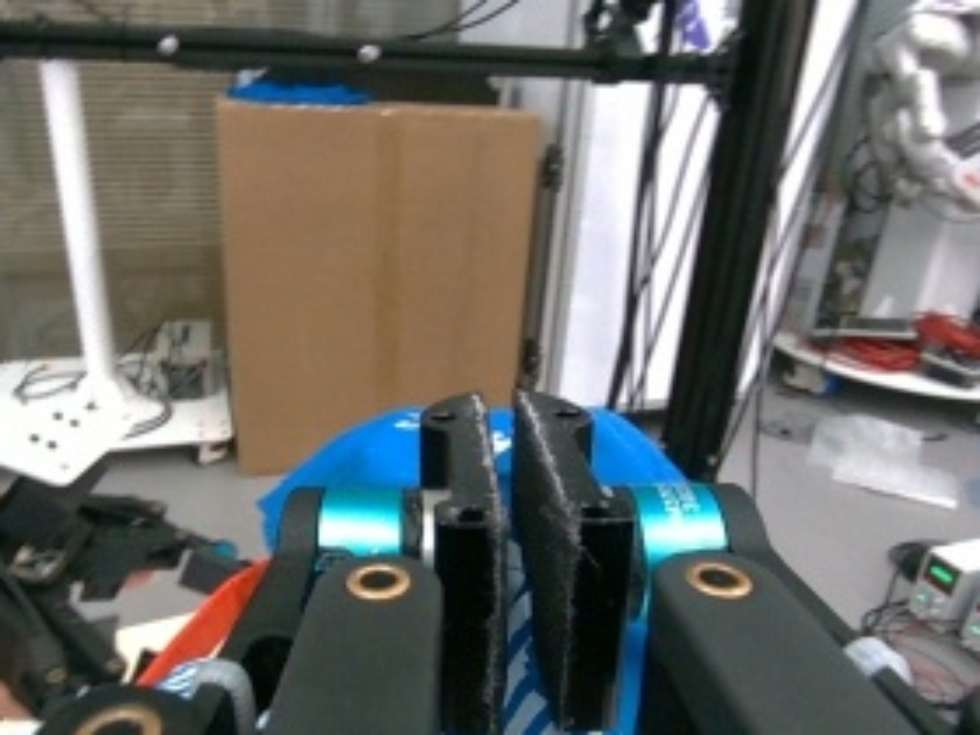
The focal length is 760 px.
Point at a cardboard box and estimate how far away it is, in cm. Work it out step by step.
Location: (379, 264)
Opposite edges: (225, 287), (526, 287)
Size in pixels = 526 - 225 = 301 px
Actual size ~ 71.9 cm
Depth = focal length * actual size / size in pixels = 760 * 71.9 / 301 = 181.5 cm
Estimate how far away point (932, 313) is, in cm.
249.0
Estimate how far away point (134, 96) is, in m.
2.049
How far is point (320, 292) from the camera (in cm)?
172.4
